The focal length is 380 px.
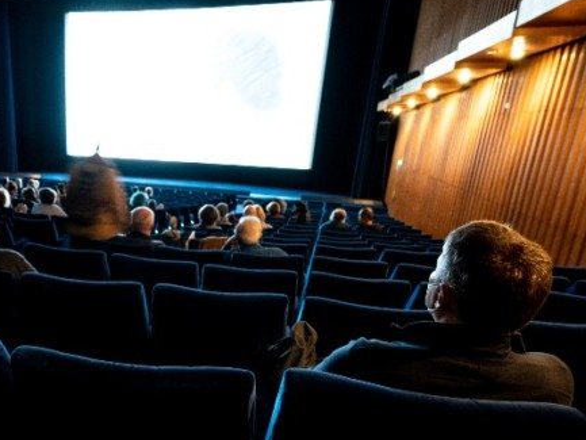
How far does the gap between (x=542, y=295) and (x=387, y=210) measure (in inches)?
536

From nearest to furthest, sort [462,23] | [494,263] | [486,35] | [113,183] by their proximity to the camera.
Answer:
[494,263], [113,183], [486,35], [462,23]

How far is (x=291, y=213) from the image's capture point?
35.0 feet

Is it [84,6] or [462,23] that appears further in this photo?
[84,6]

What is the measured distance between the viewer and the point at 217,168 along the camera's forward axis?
16781mm

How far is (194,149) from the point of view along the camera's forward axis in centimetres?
1544

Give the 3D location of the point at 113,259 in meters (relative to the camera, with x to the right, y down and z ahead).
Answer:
(-1.33, 0.29, 2.76)

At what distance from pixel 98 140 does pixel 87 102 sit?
1606 mm

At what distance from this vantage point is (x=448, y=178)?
9289mm

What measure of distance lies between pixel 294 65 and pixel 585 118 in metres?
10.9

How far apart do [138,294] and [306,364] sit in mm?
936

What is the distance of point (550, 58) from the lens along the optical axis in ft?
20.2

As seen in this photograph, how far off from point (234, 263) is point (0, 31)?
2020cm

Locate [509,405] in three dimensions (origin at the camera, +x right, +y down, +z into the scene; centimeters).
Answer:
(47, 40, 82)

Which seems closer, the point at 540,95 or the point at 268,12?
the point at 540,95

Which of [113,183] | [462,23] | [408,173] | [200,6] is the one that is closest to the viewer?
[113,183]

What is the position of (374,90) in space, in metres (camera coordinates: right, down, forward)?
(3.06, -4.91, 14.51)

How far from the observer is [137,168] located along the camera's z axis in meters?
17.1

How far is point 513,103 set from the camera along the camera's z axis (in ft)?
23.2

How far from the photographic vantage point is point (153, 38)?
15261mm

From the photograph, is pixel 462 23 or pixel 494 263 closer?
pixel 494 263

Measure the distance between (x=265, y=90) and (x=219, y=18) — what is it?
3.39m

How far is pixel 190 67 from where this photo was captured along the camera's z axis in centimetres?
1485
